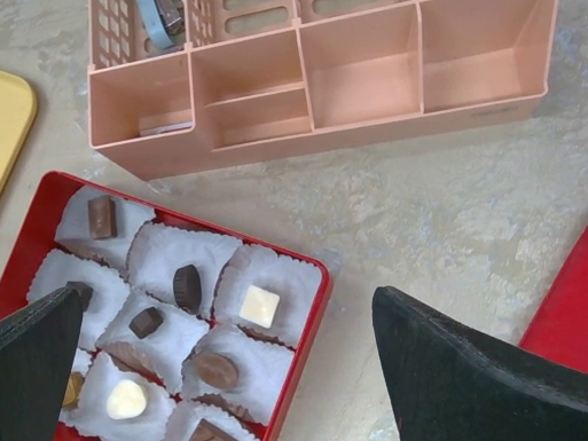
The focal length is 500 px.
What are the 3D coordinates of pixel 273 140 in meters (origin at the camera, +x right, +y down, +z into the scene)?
(-0.017, -0.062, 0.392)

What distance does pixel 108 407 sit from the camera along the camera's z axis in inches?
15.14

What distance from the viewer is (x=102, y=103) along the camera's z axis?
1.253 feet

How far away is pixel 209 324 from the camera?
39.9 centimetres

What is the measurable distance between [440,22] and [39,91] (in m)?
0.375

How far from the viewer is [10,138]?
47.1cm

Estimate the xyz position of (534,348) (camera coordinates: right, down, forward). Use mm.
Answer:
(170, 92, 372)

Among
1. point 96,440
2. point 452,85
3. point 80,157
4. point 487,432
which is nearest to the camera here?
point 487,432

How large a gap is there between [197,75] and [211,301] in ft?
0.577

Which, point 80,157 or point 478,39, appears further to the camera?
point 80,157

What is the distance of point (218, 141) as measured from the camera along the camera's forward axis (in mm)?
406

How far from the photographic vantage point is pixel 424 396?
113mm

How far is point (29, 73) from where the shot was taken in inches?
19.17

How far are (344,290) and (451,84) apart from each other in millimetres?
186

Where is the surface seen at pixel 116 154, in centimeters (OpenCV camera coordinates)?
(-13.7, -5.1, 37.3)

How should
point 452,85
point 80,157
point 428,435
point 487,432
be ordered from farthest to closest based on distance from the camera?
point 80,157 → point 452,85 → point 428,435 → point 487,432

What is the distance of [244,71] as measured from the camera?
0.395 m

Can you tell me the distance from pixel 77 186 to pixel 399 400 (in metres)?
0.376

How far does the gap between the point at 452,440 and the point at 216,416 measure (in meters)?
0.305

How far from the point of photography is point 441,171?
41.1 cm

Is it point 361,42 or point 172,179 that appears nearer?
point 361,42

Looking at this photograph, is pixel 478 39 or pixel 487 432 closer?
pixel 487 432

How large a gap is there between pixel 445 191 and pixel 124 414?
0.311 meters
